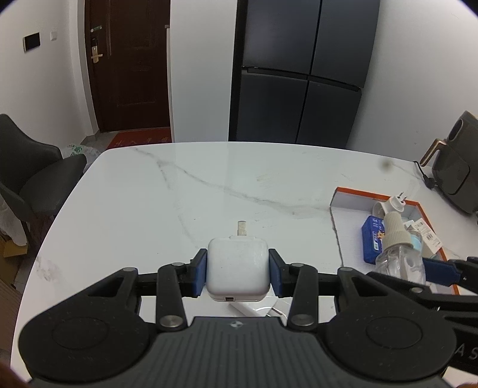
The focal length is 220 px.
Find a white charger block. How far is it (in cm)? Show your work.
Position in the image: (238, 260)
Opposite edges: (237, 235), (237, 301)
Size in the image = 301 - 235 = 66 px
True size ~ 4.3 cm
Distance = focal length * true size / size in the image = 220 * 4.3 / 66 = 14.3 cm
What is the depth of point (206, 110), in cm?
120.3
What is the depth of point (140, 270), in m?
0.296
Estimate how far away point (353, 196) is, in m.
0.399
